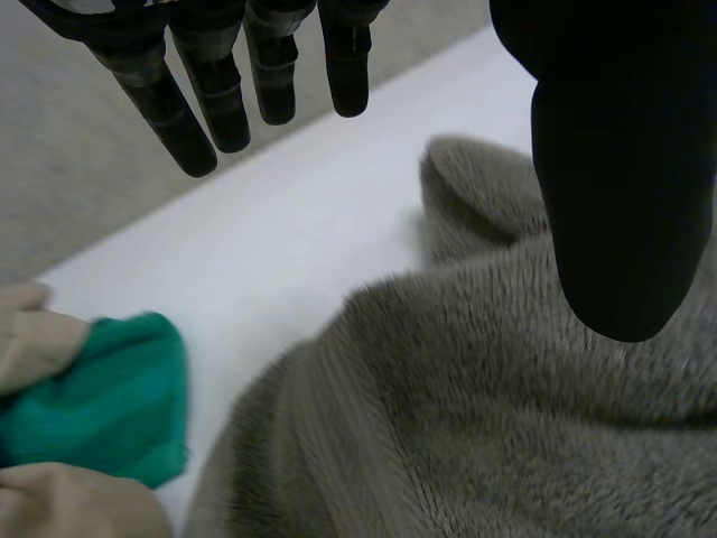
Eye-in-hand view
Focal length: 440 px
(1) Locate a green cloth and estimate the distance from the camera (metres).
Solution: (102, 402), 0.291 m
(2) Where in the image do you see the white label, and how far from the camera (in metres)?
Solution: I can't spot any white label.
